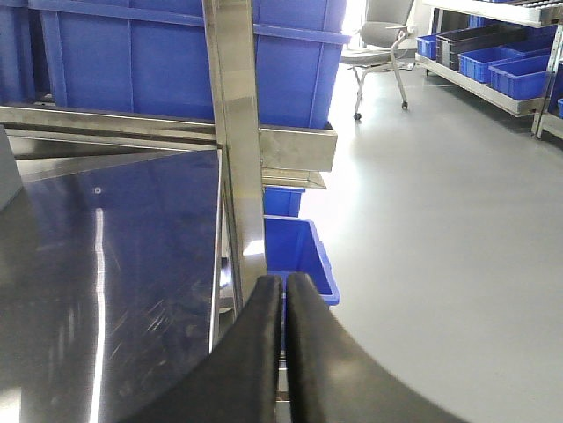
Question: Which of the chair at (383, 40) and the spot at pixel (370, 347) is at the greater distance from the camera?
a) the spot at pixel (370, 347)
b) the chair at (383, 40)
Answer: b) the chair at (383, 40)

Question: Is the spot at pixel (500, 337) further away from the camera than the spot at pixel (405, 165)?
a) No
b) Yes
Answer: a) No

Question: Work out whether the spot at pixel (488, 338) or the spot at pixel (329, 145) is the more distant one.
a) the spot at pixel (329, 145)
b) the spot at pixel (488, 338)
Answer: b) the spot at pixel (488, 338)

